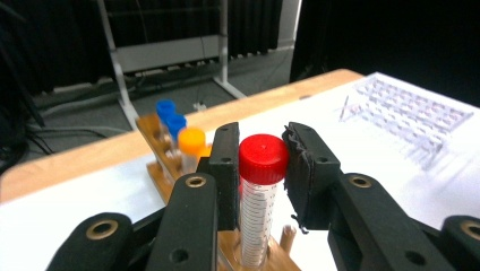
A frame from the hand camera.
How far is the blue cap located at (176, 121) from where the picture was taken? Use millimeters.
I'd say 211 millimeters.
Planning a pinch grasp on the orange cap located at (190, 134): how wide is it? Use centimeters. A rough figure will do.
It's about 2 centimeters across.
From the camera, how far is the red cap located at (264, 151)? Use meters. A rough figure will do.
That's 0.10 meters.
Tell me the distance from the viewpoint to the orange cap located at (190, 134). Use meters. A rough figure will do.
About 0.18 meters from the camera.
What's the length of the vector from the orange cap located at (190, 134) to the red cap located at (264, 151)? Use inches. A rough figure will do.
roughly 4 inches
